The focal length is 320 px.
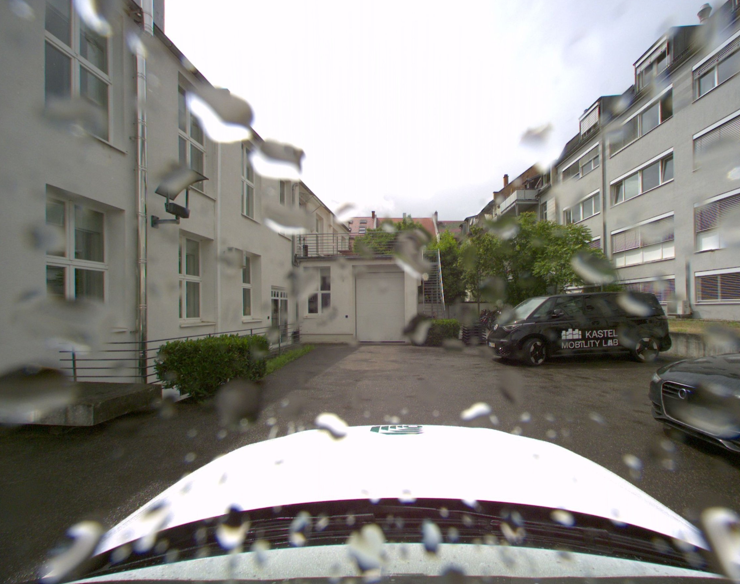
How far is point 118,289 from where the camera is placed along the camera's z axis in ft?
22.7

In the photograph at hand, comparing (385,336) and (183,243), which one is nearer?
(183,243)

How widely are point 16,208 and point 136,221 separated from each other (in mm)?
2019

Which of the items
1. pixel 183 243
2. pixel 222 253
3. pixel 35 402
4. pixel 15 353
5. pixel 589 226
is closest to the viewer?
pixel 35 402

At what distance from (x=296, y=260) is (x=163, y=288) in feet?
26.1

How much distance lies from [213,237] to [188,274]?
1256mm

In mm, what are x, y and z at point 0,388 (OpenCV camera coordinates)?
(-4869, 1276, 4535)

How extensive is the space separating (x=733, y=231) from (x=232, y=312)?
19.4 metres

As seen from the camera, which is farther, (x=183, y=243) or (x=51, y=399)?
(x=183, y=243)

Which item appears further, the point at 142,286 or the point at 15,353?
the point at 142,286

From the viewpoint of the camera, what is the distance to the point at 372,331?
15.6 m

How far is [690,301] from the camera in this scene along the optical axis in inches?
528

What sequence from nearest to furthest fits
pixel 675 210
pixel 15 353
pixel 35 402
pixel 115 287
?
1. pixel 35 402
2. pixel 15 353
3. pixel 115 287
4. pixel 675 210

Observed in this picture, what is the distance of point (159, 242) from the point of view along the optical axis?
7795 mm

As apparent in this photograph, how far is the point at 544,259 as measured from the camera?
60.7ft

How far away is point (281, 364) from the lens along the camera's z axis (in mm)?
8503

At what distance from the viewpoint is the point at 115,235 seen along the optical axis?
23.0 feet

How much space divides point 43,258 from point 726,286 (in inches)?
823

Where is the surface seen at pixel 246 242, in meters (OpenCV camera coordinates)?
(-4.24, -1.67, 11.46)

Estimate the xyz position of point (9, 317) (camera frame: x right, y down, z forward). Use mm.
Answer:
(-5251, 389, 5051)

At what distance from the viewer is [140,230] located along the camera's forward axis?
23.4 feet

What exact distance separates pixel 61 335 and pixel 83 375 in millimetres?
747

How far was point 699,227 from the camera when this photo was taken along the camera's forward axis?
1345 centimetres
